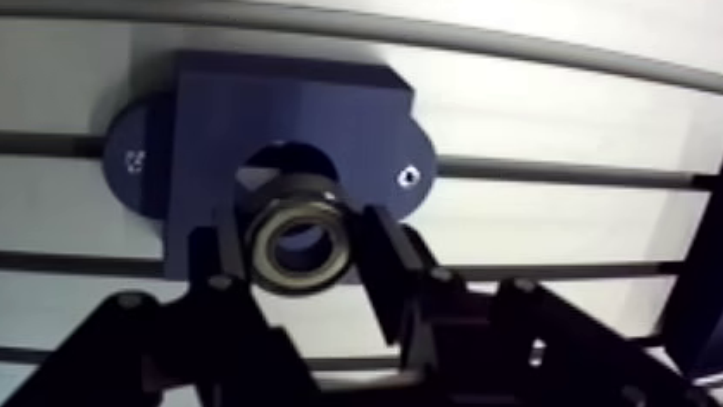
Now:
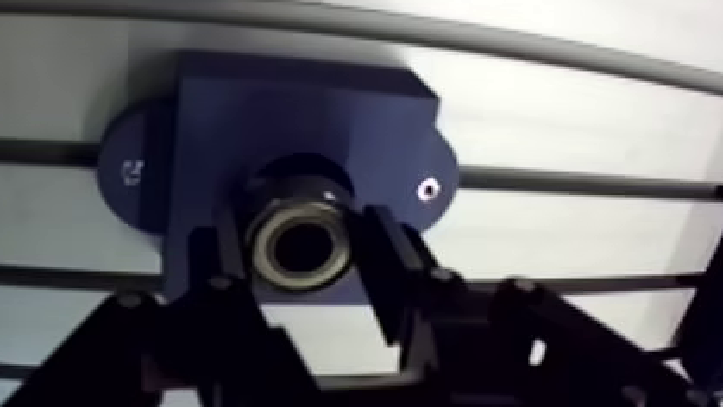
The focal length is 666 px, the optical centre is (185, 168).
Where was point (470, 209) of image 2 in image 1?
[449, 197]
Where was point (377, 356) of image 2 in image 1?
[366, 339]
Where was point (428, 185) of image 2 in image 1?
[408, 172]
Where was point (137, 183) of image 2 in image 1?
[139, 172]
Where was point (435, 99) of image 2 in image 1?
[411, 91]
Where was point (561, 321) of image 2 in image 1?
on the gripper
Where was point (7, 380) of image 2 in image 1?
[21, 364]
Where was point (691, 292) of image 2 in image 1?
[671, 279]
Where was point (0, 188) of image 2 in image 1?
[13, 179]
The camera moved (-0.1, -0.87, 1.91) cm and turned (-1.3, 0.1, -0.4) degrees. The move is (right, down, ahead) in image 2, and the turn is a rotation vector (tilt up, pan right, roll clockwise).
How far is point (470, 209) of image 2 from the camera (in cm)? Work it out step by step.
Match in image 1: (449, 197)
Lens distortion: too large to triangulate
Depth ≈ 22.6 cm
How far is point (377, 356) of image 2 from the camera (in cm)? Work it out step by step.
Match in image 1: (366, 339)
Lens distortion: too large to triangulate
Depth ≈ 25.8 cm
